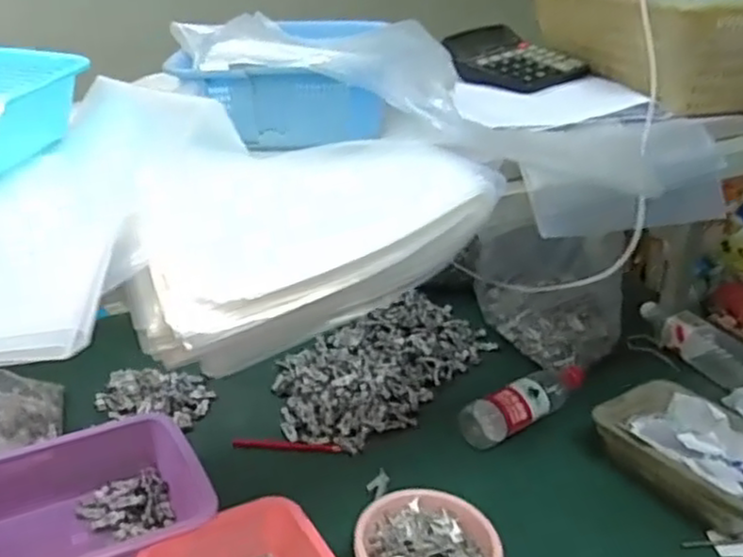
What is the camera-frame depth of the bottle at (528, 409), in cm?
103.4
